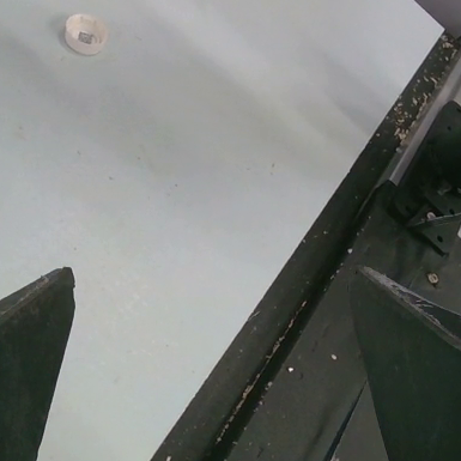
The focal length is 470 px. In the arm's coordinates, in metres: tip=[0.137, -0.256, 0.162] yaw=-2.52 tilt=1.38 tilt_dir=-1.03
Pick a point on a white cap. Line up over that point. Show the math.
White cap: at (86, 34)
Going straight down, the gripper lands at: (113, 365)
Error right in the image ≈ -0.048 m
Error up in the image ≈ 0.245 m
Image right, in the arm's axes = (cos(yaw), sin(yaw)) = (cos(-2.52), sin(-2.52)) = (-0.813, -0.582)
Image up, in the arm's axes = (-sin(yaw), cos(yaw)) = (0.582, -0.813)
Move = error right · image right + error up · image up = -0.048 · (-0.813, -0.582) + 0.245 · (0.582, -0.813) = (0.182, -0.171) m
Target = tip + move = (0.137, -0.256) + (0.182, -0.171) = (0.319, -0.427) m
Length of the move = √(0.182² + (-0.171)²) = 0.250 m
Already lined up (within 0.02 m)? 0.250 ≥ 0.02, so no
